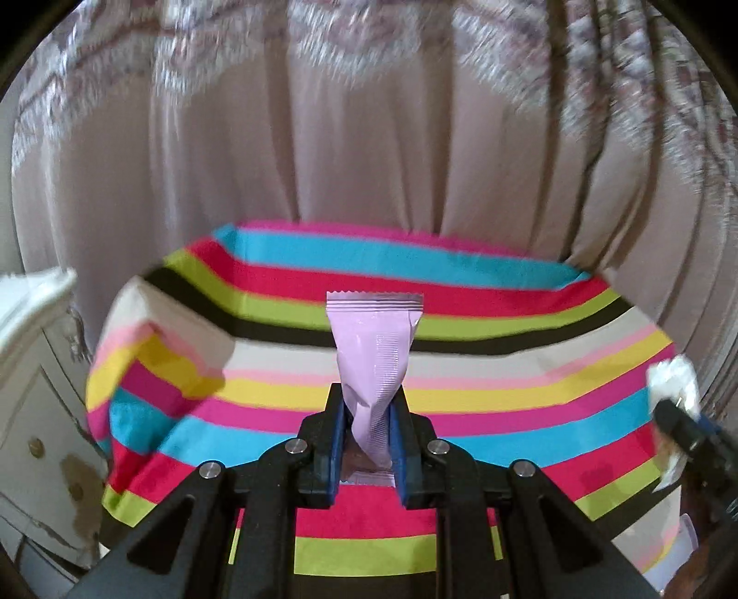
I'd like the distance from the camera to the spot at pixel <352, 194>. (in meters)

0.466 m

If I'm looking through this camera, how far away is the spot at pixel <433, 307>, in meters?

0.520 m

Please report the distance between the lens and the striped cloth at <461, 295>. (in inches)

20.6 in

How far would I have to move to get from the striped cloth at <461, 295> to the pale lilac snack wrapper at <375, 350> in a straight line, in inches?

18.1 in

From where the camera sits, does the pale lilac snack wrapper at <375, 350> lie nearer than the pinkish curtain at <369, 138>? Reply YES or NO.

YES

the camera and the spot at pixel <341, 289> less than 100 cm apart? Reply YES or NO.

YES

